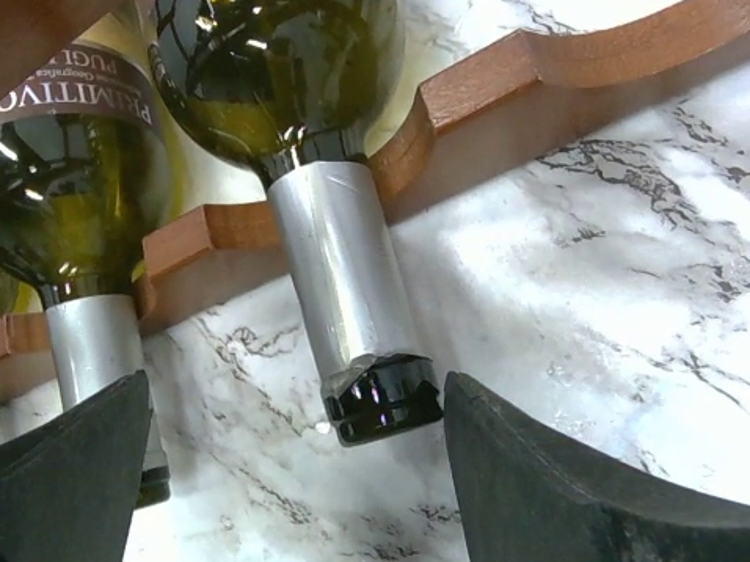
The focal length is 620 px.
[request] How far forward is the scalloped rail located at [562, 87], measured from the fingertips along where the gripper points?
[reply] 4.7 cm
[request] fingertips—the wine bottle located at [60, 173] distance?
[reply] 10.4 cm
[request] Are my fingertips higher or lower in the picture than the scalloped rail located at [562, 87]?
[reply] lower
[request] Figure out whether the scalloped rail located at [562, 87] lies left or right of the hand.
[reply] right
